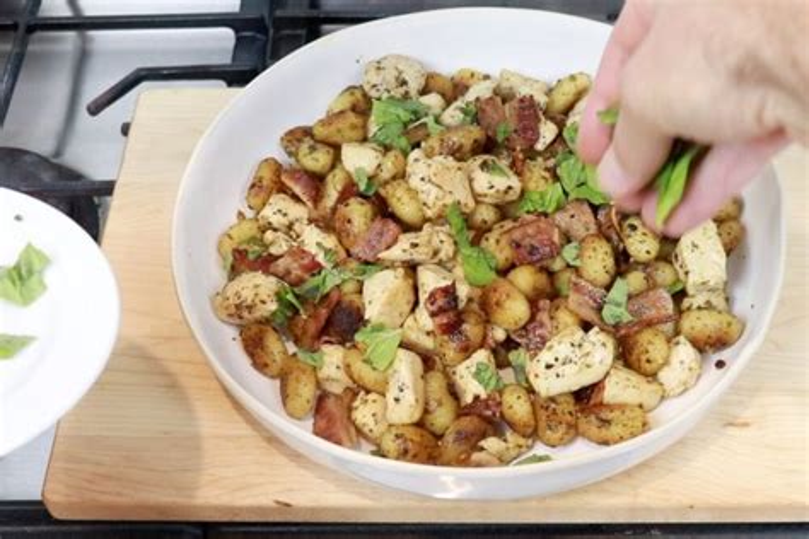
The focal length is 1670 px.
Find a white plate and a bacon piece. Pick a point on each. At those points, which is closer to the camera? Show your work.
White plate: at (444, 55), depth ≈ 93.3 cm
Bacon piece: at (313, 321), depth ≈ 81.3 cm
Comparison: 81.3 < 93.3
Closer to the camera: bacon piece
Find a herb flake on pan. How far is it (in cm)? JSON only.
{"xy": [471, 253], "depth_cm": 82.5}
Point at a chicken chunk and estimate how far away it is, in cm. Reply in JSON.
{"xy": [570, 360], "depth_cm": 77.7}
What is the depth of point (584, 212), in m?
0.834
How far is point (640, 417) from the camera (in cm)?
76.8
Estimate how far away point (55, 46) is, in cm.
104.3
